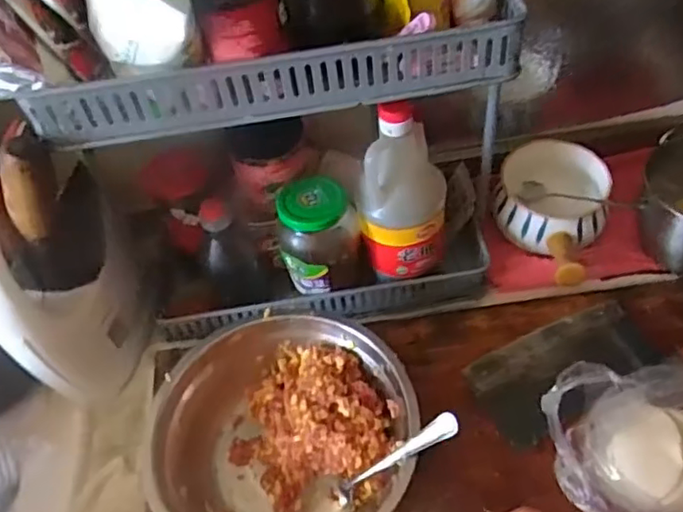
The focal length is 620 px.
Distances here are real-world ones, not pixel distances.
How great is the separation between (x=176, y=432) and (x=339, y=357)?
14.4 cm

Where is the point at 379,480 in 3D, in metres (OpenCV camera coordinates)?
(0.031, 0.179, 0.492)

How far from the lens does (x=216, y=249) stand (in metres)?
0.601

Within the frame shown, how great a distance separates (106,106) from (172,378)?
8.72 inches

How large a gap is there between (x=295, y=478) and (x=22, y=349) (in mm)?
246

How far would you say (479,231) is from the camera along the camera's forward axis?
0.637 meters

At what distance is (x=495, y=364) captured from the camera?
551 millimetres

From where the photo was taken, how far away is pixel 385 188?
563 mm

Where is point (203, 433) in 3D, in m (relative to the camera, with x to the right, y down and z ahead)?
(-0.115, 0.148, 0.525)

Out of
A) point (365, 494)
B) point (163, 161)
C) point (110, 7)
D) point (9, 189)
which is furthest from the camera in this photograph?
point (163, 161)

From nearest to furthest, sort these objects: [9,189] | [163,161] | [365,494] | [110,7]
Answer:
[110,7]
[9,189]
[365,494]
[163,161]

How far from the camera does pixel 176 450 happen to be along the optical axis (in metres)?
0.504

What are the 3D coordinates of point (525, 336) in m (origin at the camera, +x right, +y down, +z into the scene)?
(0.167, 0.073, 0.550)

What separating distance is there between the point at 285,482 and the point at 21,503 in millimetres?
250

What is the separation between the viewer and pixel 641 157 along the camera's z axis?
0.537 meters

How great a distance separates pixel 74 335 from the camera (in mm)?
559

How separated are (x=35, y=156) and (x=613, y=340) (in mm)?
475

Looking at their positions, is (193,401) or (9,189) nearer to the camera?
(9,189)

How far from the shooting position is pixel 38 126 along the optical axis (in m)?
0.425

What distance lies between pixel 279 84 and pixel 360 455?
287 mm

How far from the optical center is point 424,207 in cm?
56.8

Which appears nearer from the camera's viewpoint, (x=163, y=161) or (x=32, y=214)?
(x=32, y=214)
